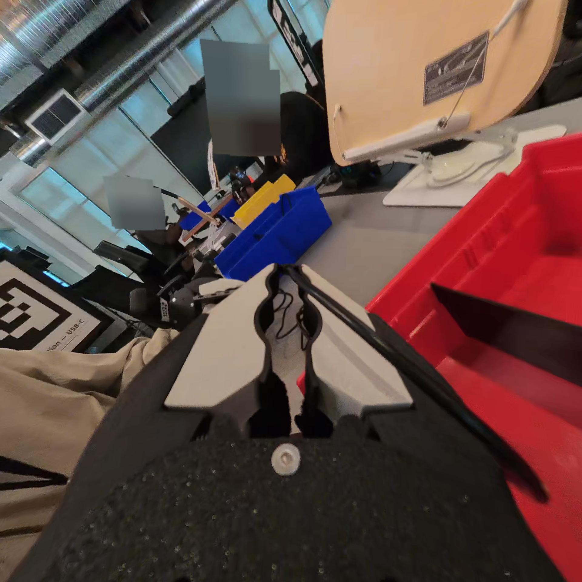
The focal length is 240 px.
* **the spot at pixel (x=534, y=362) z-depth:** 0.18 m
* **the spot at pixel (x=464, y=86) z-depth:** 0.26 m
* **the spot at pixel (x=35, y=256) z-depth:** 2.89 m
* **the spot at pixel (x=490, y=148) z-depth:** 0.40 m
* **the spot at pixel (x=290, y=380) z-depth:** 0.34 m
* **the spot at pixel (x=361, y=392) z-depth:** 0.07 m
